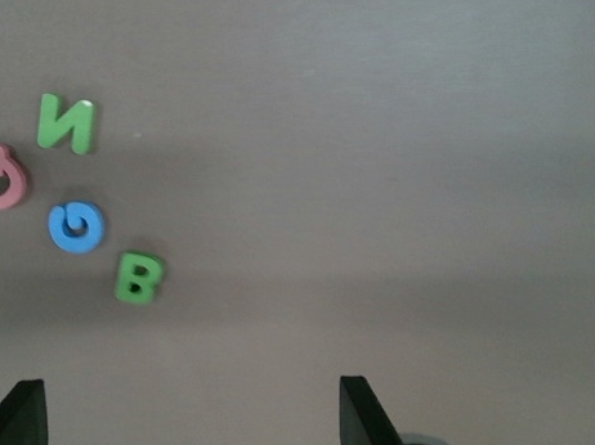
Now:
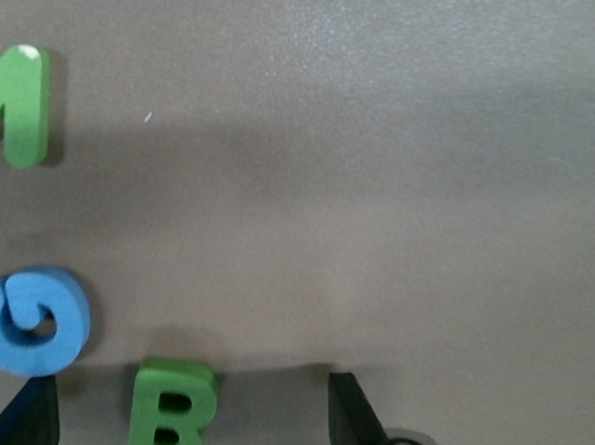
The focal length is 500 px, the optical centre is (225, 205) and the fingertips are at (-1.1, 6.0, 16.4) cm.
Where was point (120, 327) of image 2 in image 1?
[118, 233]
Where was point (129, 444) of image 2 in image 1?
[116, 289]
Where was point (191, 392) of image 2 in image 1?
[148, 266]
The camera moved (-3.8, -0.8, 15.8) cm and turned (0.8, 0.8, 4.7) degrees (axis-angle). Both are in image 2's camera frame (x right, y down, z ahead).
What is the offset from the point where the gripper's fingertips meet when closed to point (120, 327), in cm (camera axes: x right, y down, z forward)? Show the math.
Same point in image 1: (118, 233)
Lens distortion: small
With the camera's turn undone = (118, 233) rotated by (-0.8, -0.8, -4.7) degrees = (114, 249)
Parallax in y = 249 - 327 = -78 px
Pixels from centre = 249 - 205 = 44 px
Depth = (focal length * move down - pixels from centre * move ahead) / parallax = (500 * (-0.8) - 44 * 15.8) / (-78) = (-400 - 695.2) / (-78) = -1095.2 / (-78) = 14.0 cm
Right of the camera = (x - centre x) * depth / focal length = (120 - 225) * 14.0 / 500 = -2.9 cm
Down from the camera = (y - centre y) * depth / focal length = (327 - 205) * 14.0 / 500 = 3.4 cm
From the fingertips = (right, down, depth) - fingertips = (-2.9, 3.4, 14.0) - (-1.1, 6.0, 16.4) = (-1.8, -2.6, -2.4) cm
Is that point where the fingertips would close? no
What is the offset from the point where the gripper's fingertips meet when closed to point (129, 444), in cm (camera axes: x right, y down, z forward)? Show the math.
Same point in image 1: (116, 289)
Lens distortion: small
With the camera's turn undone = (116, 289) rotated by (-0.8, -0.8, -4.7) degrees = (116, 305)
Parallax in y = 305 - 444 = -139 px
Pixels from centre = 305 - 205 = 100 px
Depth = (focal length * move down - pixels from centre * move ahead) / parallax = (500 * (-0.8) - 100 * 15.8) / (-139) = (-400 - 1580) / (-139) = -1980 / (-139) = 14.2 cm
Right of the camera = (x - centre x) * depth / focal length = (129 - 225) * 14.2 / 500 = -2.7 cm
Down from the camera = (y - centre y) * depth / focal length = (444 - 205) * 14.2 / 500 = 6.8 cm
From the fingertips = (right, down, depth) - fingertips = (-2.7, 6.8, 14.2) - (-1.1, 6.0, 16.4) = (-1.6, 0.8, -2.2) cm
Is that point where the fingertips would close? yes
